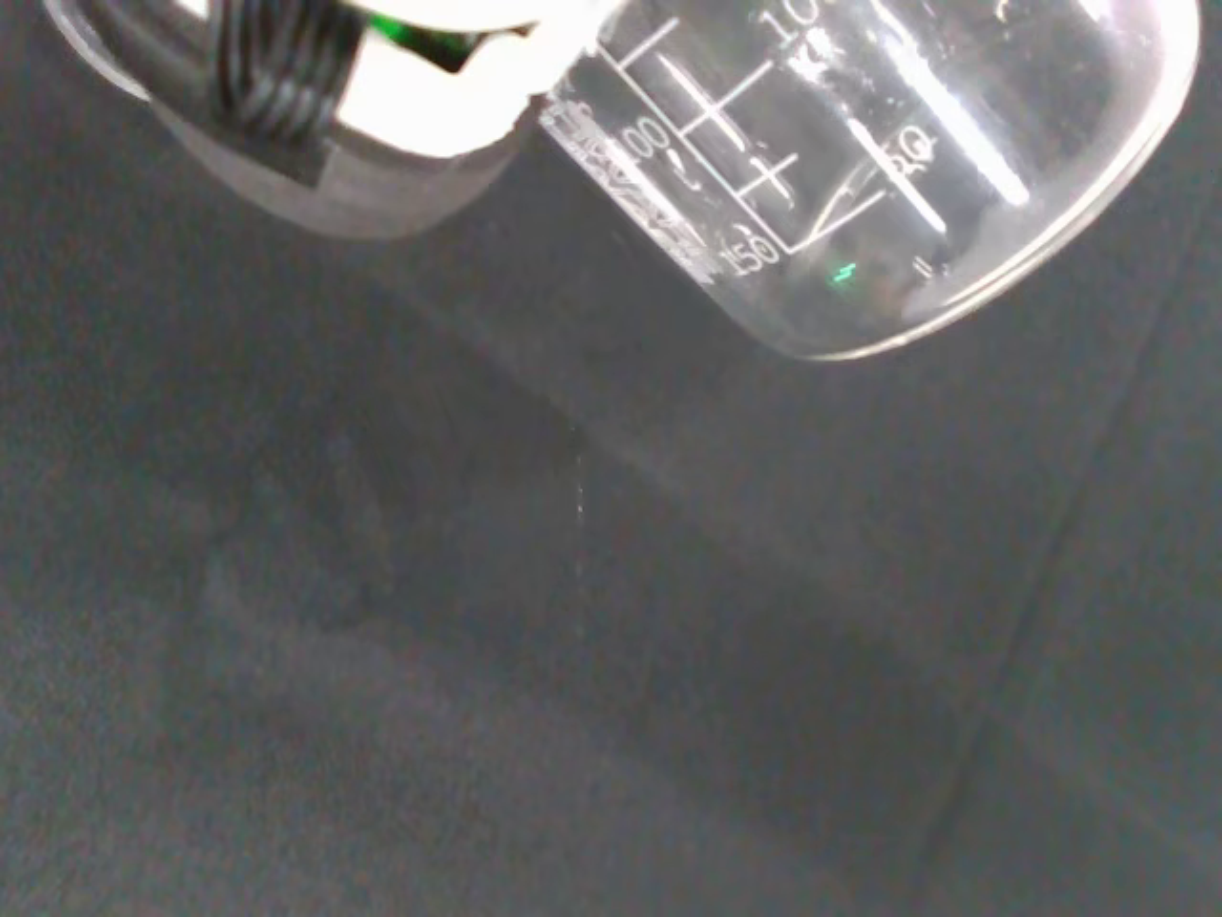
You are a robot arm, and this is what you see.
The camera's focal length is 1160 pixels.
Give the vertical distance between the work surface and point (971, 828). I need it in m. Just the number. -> 0.000
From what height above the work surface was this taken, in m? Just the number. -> 0.260
